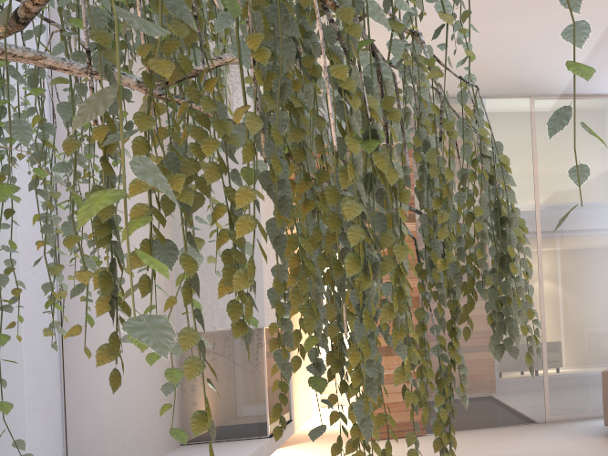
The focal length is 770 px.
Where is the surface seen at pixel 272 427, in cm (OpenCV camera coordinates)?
(-12, 79, 317)

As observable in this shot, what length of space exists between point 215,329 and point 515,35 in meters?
1.72

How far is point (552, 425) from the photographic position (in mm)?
3036

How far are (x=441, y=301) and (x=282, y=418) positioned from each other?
30cm

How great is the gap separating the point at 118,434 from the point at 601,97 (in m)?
2.36

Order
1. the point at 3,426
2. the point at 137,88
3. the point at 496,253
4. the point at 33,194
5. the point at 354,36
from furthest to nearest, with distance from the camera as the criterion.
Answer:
1. the point at 33,194
2. the point at 3,426
3. the point at 137,88
4. the point at 496,253
5. the point at 354,36

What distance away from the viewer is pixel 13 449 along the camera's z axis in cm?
296

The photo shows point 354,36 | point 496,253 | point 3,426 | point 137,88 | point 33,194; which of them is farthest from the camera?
point 33,194

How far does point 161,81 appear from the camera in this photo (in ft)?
4.17

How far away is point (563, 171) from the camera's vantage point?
3.18m

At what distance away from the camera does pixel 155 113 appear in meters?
0.79

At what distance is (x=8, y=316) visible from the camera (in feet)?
9.94

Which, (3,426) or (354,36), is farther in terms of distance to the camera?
(3,426)

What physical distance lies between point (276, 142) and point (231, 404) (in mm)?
2557

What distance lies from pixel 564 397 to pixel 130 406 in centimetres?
171

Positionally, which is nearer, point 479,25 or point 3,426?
point 3,426

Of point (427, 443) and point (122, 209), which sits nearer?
point (427, 443)

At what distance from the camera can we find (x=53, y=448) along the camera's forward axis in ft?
10.3

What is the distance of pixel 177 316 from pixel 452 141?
2.29 metres

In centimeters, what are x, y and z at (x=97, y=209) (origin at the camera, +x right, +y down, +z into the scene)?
(-11, -1, 49)

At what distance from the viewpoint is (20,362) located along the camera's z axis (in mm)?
3004

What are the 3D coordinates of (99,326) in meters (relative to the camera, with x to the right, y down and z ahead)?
(-0.74, 0.39, 3.29)

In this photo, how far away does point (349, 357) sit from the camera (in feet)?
3.48
